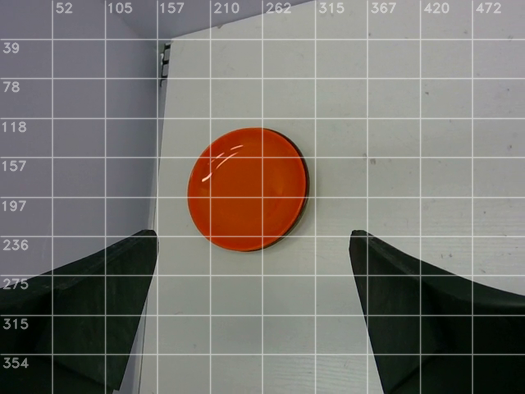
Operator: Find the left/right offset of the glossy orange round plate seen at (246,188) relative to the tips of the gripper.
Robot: Left: 17 millimetres.
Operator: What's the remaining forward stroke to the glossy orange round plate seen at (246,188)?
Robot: 189 millimetres.
